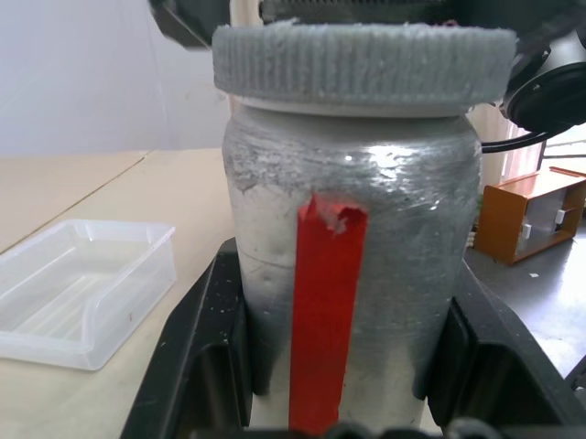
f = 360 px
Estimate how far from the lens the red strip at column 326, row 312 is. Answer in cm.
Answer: 5.8 cm
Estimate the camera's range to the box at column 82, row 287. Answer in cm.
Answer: 28.2 cm
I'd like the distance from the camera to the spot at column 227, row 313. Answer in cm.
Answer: 6.2 cm
